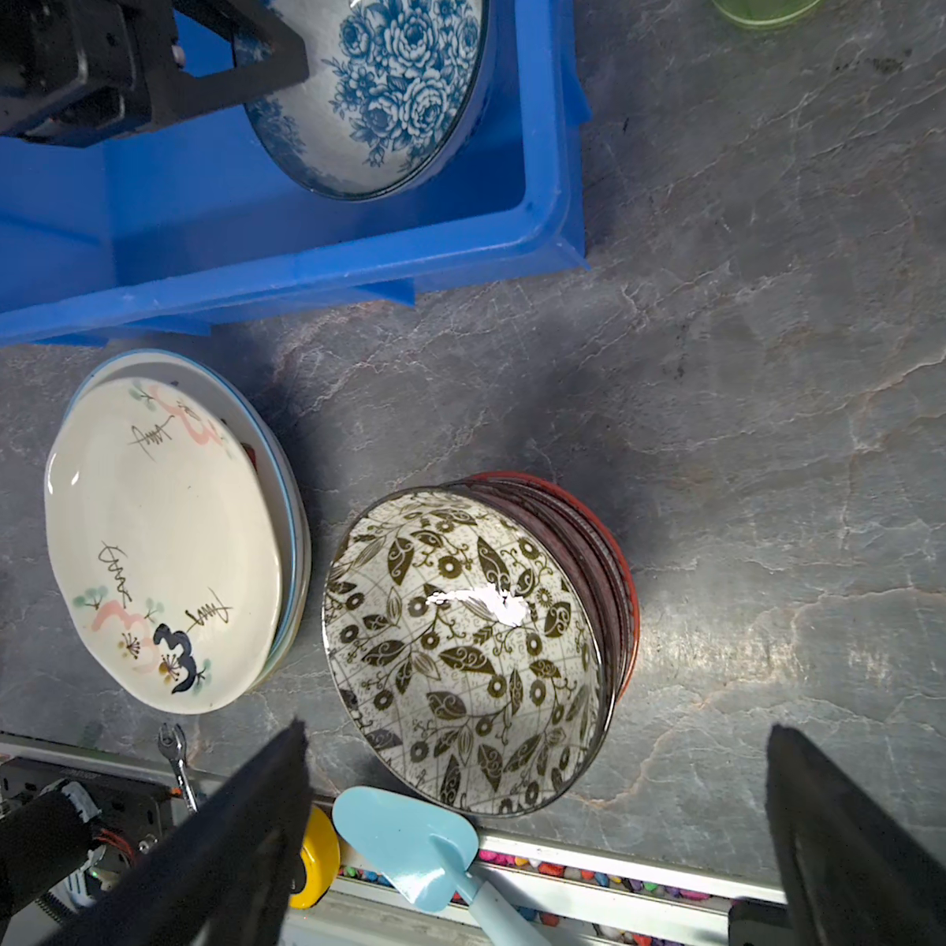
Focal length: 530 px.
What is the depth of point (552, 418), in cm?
28.2
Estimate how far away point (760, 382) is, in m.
0.248
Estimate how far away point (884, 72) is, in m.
0.222
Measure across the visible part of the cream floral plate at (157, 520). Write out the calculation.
Real size ≈ 19.8 cm
Edges: (105, 383), (218, 706)
Size in the image = √((218 − 105)² + (706 − 383)²) = 342 px
